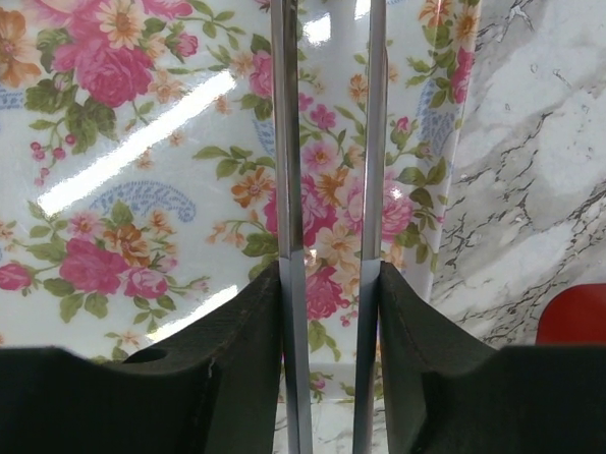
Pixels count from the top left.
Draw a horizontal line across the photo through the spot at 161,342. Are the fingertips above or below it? Above.
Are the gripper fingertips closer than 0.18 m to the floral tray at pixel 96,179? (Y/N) Y.
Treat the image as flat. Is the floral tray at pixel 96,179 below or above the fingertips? Above.
